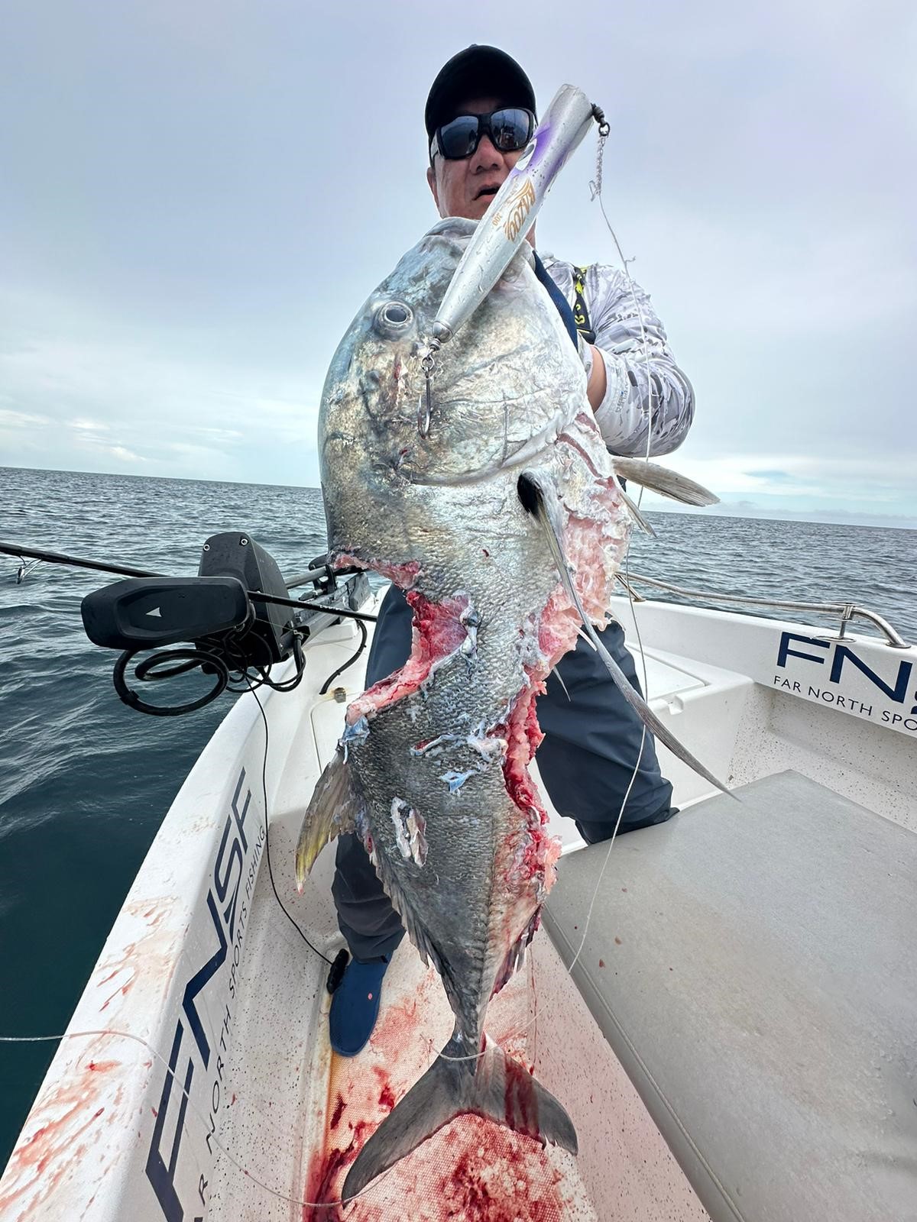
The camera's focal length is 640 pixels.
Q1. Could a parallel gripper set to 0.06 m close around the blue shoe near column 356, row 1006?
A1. No.

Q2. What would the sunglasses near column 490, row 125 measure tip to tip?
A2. Roughly 0.16 m.

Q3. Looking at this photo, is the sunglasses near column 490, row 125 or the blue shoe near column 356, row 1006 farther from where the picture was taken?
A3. The blue shoe.

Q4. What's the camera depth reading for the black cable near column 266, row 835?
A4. Roughly 1.32 m.

